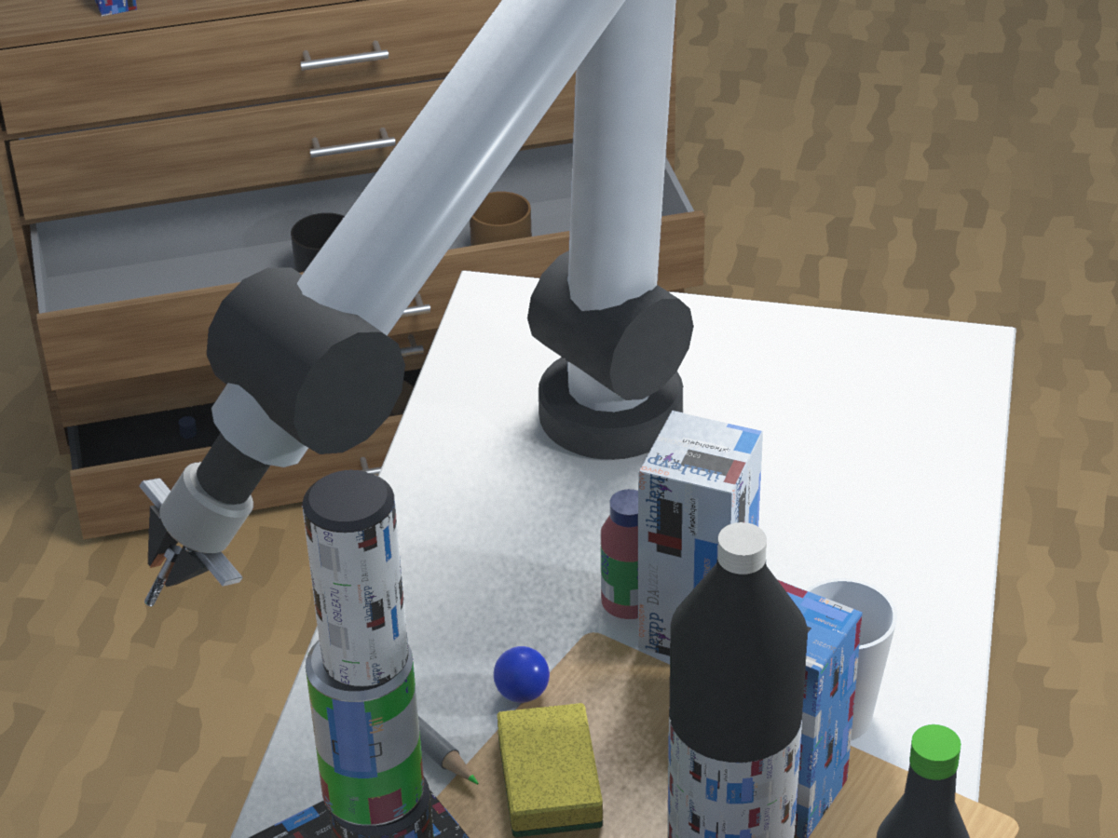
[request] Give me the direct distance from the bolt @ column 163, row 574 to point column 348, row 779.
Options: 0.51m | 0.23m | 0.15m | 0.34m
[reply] 0.34m
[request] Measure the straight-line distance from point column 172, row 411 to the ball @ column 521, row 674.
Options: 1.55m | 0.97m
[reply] 1.55m
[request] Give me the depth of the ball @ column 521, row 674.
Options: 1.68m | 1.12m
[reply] 1.68m
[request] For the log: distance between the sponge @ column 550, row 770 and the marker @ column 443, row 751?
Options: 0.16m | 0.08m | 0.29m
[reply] 0.08m
